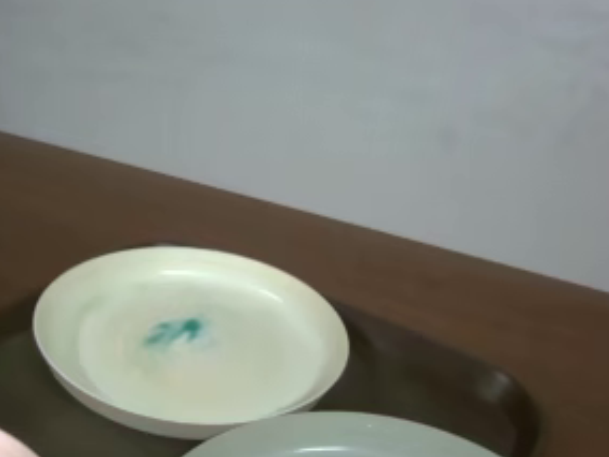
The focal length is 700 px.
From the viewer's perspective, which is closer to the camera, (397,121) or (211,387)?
(211,387)

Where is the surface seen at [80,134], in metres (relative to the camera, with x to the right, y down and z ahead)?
(-0.235, -0.099, 0.710)

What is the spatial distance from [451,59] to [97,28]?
13.08 inches

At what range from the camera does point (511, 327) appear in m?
0.529

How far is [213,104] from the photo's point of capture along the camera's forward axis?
660 millimetres

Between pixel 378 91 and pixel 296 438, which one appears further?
pixel 378 91

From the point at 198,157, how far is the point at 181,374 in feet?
1.048

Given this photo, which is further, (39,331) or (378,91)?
(378,91)

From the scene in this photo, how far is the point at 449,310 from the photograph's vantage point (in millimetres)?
537

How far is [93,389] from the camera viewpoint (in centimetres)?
37.4

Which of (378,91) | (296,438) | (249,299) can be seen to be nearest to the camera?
(296,438)

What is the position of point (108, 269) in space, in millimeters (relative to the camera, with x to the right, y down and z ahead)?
(-136, 28, 469)

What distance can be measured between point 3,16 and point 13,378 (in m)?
0.463

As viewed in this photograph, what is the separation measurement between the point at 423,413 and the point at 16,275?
0.288 m

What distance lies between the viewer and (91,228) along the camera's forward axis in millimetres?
558

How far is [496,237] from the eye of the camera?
0.626m

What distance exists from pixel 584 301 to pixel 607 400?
13.9 cm

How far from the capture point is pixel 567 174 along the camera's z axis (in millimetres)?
594

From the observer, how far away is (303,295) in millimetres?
482

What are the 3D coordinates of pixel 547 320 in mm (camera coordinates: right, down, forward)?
(181, 70, 550)

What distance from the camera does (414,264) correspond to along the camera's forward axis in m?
0.601

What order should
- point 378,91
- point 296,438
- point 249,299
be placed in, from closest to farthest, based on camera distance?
point 296,438 < point 249,299 < point 378,91

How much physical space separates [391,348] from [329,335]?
0.046m
